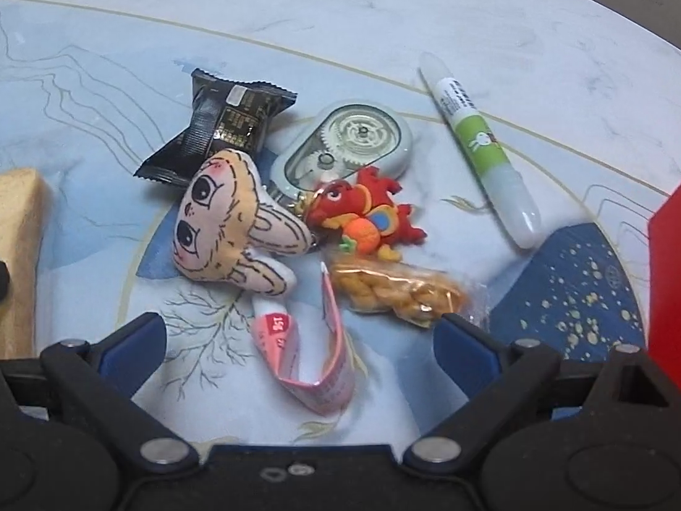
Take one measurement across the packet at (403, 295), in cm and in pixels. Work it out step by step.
True size ~ 2.1 cm
Edge pixels: (399, 317), (411, 265)
Size in the image = sqrt((411 - 399)**2 + (317 - 265)**2) = 53 px
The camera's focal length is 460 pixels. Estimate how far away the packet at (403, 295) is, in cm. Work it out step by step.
Depth = focal length * true size / size in the image = 460 * 2.1 / 53 = 18.2 cm
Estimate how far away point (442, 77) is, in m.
0.255
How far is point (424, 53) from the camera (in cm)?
27.4
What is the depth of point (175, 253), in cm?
17.8
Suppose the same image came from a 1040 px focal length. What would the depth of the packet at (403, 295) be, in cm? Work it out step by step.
Depth = focal length * true size / size in the image = 1040 * 2.1 / 53 = 41.2 cm
